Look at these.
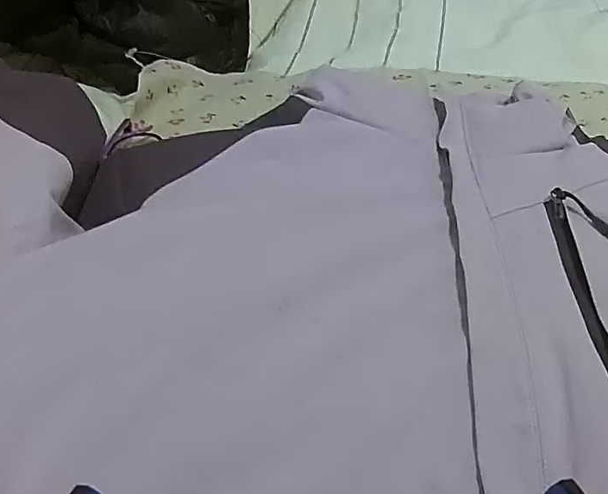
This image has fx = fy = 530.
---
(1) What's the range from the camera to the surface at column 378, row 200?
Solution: 27.4 centimeters or so.
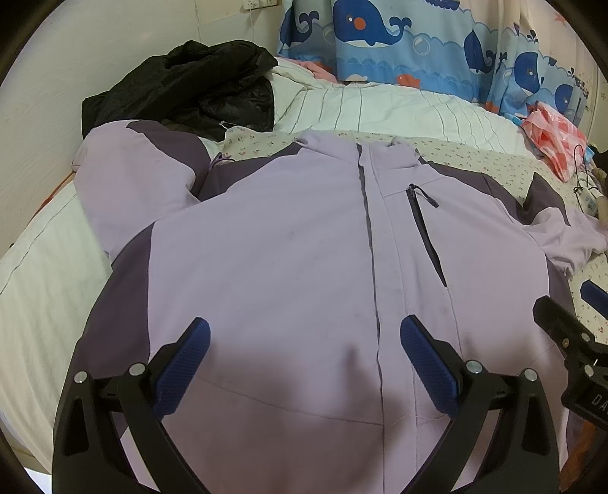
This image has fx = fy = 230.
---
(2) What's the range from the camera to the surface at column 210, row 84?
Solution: Somewhere near 41.2 centimeters.
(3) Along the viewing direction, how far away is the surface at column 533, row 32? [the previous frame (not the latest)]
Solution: Approximately 58.0 centimeters.
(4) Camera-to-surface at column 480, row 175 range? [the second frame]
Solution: Around 28.8 centimeters.
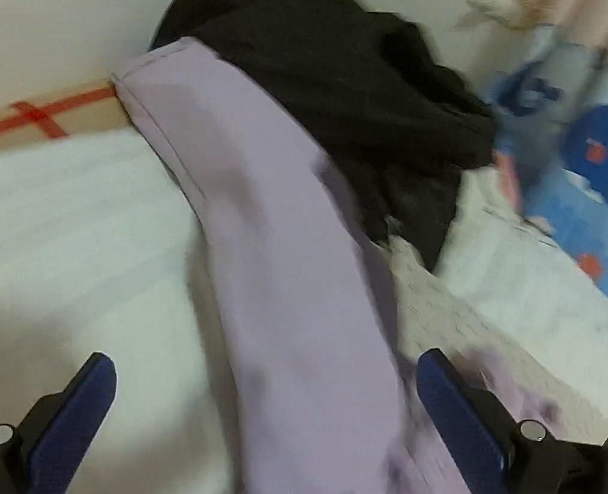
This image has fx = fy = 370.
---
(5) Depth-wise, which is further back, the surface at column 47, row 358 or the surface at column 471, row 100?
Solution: The surface at column 471, row 100.
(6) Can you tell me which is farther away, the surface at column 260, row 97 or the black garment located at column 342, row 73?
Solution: The black garment located at column 342, row 73 sits farther back.
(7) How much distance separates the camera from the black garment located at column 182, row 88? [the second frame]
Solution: It's roughly 36.2 centimeters from the lens.
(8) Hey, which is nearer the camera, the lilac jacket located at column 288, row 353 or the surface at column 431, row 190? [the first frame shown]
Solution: The lilac jacket located at column 288, row 353 is closest.
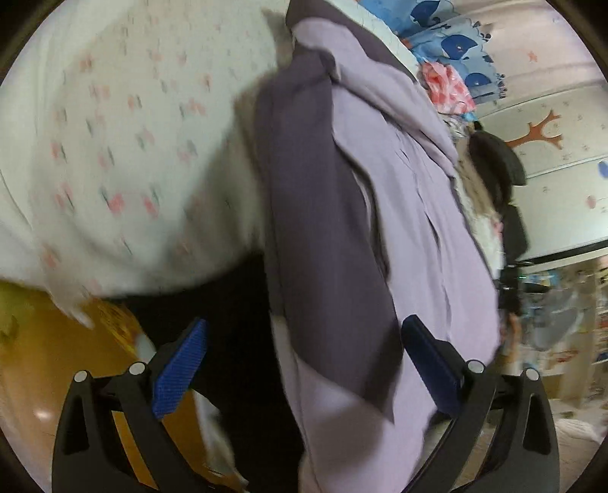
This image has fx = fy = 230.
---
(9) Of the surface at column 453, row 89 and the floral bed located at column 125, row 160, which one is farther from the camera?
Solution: It's the surface at column 453, row 89.
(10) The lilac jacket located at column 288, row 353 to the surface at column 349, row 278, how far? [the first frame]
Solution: approx 4.8 centimeters
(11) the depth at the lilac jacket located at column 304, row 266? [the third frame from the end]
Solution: The camera is 19.8 centimeters from the lilac jacket located at column 304, row 266.
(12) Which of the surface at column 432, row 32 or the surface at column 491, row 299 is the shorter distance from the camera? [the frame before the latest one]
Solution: Going with the surface at column 491, row 299.
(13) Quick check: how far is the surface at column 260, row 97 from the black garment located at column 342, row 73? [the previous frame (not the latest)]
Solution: Roughly 18.2 centimeters in a straight line.
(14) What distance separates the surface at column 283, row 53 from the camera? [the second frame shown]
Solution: It's about 70.7 centimeters away.
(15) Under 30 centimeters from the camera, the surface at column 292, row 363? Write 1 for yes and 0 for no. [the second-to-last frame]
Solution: 1
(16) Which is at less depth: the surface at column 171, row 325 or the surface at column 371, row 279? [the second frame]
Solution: That would be the surface at column 171, row 325.
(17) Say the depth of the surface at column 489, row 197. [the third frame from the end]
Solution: About 24.6 centimeters from the camera.
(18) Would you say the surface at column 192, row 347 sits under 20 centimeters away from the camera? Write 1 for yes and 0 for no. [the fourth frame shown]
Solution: 1
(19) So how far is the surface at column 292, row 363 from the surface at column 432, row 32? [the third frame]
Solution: Best guess: 106.0 centimeters.
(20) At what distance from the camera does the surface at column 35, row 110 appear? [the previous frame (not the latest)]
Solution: It's 27.4 centimeters away.
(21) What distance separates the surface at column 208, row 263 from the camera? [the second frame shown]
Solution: It's 18.3 centimeters away.
